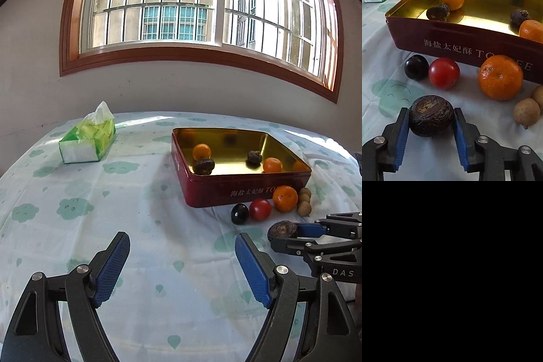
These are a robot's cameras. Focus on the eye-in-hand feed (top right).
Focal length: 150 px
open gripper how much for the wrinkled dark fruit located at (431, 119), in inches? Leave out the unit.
1.4
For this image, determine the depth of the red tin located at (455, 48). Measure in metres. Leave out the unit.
0.152
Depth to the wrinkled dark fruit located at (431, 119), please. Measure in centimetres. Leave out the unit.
10.3
